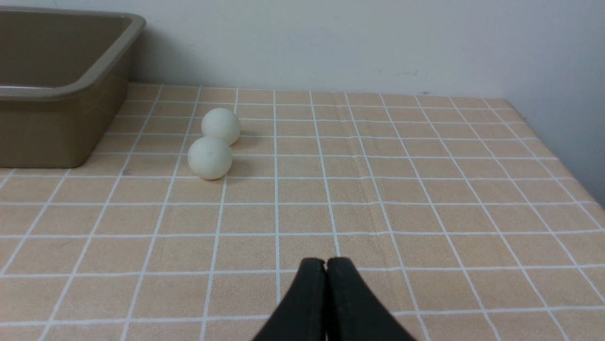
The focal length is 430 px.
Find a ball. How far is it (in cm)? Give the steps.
Pixel: (209, 154)
Opposite edges: (187, 158), (232, 158)
Apparent size = 232 - 187 = 45 px
True size ≈ 3.9 cm
Depth = focal length · true size / apparent size = 430 · 3.9 / 45 = 37.3 cm
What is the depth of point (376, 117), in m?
0.533
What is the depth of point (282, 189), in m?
0.400
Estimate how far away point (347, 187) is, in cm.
41.0
